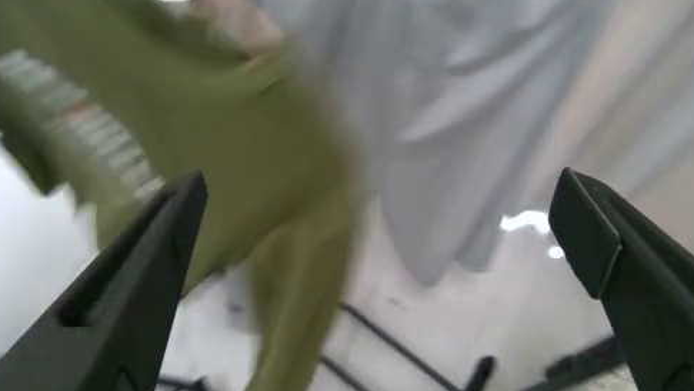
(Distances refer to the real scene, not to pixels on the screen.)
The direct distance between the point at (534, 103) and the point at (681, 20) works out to 57.4 centimetres.
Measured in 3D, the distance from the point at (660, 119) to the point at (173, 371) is 126.1 centimetres.
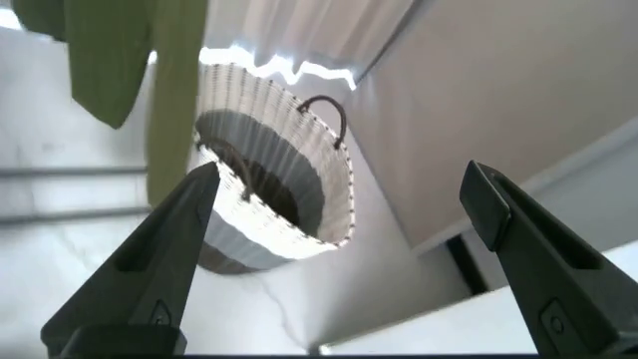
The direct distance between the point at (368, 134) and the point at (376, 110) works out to 12.0 centimetres.
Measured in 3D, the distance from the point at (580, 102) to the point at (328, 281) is 93.6 centimetres.
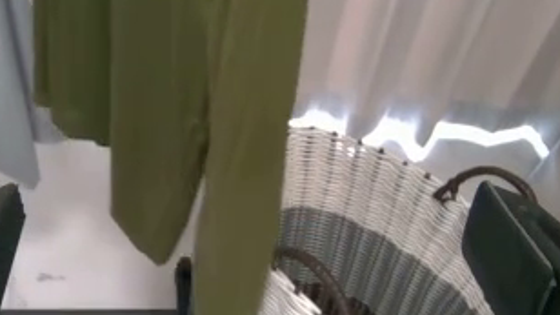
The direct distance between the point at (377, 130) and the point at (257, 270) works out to 125.0 centimetres.
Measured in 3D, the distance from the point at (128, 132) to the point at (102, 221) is 66.1 centimetres.
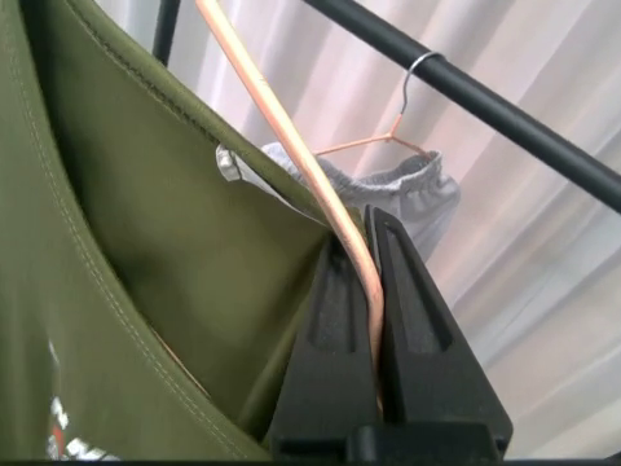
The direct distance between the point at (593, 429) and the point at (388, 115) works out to 108.9 centimetres.
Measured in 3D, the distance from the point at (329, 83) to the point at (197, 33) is 49.6 centimetres.
